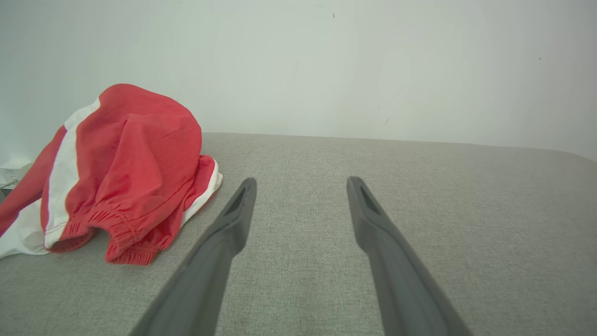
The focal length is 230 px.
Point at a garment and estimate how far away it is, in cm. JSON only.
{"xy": [121, 168], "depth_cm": 22.6}
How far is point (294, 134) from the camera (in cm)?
66.7
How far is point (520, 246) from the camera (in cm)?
23.9
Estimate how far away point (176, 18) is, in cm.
53.4
